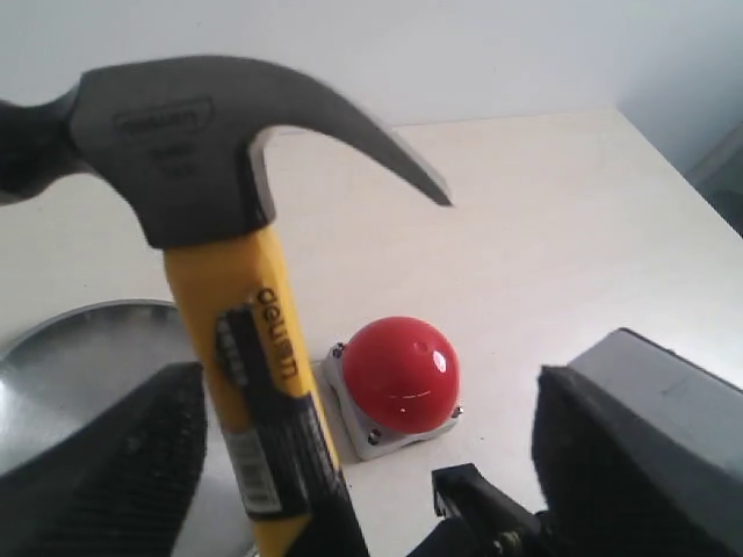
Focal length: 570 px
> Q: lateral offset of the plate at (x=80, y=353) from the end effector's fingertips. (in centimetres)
About 19.7cm left, I think.
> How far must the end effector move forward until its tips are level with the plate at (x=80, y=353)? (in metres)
About 0.241m, forward only.
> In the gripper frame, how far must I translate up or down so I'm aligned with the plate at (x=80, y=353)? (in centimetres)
It's 12.9cm down in the gripper's frame.
